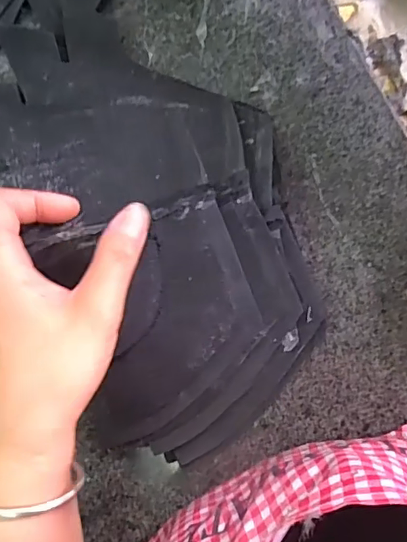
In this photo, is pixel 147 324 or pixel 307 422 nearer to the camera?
pixel 147 324

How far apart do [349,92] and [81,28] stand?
169 millimetres

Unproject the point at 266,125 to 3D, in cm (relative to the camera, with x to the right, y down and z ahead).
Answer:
(3.6, -8.3, 29.5)

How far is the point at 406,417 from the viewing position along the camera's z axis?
31.1 cm

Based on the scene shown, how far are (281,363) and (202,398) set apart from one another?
53mm

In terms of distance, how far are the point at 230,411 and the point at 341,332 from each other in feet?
0.281

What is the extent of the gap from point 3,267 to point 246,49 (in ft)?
0.664

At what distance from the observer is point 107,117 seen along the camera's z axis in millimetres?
311

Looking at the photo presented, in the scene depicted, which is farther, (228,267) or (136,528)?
(136,528)

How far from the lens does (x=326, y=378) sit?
0.317 m

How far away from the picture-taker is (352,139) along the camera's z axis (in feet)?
1.044

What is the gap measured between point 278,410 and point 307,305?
0.073m

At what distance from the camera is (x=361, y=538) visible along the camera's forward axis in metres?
0.208

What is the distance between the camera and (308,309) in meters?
0.303

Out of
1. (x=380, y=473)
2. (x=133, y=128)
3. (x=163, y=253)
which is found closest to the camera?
(x=380, y=473)

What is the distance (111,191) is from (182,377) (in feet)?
0.383

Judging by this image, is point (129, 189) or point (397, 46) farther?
point (397, 46)

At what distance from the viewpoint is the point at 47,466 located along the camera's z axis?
226 millimetres

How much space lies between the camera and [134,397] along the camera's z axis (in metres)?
0.305

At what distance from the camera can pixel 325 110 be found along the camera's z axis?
320 millimetres

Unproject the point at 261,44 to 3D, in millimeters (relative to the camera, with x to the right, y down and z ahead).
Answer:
(36, -140, 325)

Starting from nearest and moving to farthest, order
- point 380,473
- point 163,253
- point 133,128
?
1. point 380,473
2. point 163,253
3. point 133,128

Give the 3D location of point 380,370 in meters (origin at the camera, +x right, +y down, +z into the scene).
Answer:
(0.111, 0.062, 0.313)
